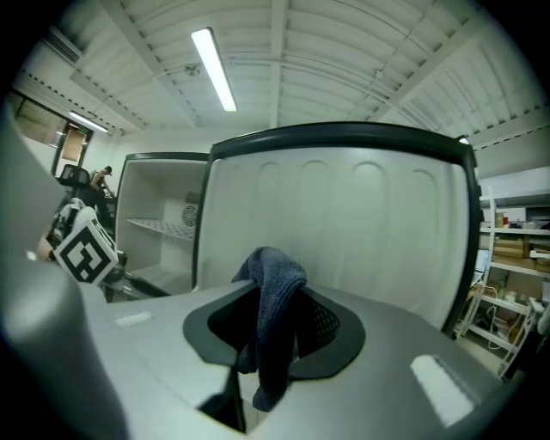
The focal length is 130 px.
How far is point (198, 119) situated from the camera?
2.178m

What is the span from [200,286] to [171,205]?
18.38 inches

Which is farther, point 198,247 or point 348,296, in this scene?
point 198,247

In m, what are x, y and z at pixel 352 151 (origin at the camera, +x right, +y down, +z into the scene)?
(0.084, -0.072, 0.122)

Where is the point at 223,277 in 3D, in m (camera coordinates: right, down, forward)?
(-0.088, 0.098, 0.193)

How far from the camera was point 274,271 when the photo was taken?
0.290 ft

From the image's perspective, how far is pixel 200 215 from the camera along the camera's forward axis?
217 millimetres

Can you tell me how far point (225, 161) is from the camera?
0.672ft

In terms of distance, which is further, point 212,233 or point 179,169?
point 179,169

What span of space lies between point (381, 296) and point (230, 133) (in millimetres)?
3040

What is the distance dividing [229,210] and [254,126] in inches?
110.36

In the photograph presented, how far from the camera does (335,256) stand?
124 mm

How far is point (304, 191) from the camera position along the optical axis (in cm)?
14.5

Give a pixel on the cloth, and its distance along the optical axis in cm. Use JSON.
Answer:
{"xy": [273, 292], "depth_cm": 8.0}

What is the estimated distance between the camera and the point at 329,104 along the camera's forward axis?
1.512 m

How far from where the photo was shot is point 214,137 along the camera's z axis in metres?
2.306

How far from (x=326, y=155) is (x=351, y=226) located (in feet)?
0.272
